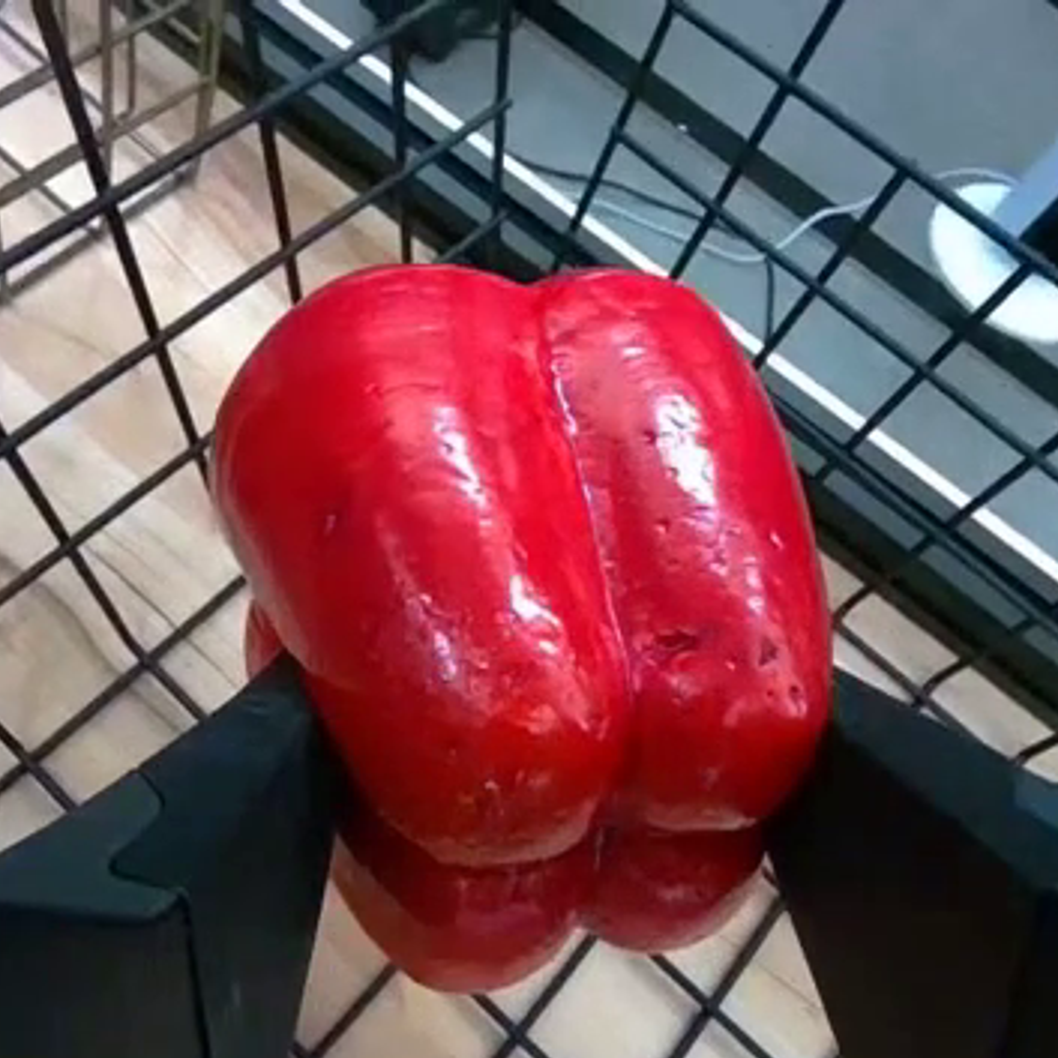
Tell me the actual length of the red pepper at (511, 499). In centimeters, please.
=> 7.5 centimeters.
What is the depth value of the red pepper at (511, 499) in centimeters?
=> 9.0 centimeters.
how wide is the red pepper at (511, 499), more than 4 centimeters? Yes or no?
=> Yes.
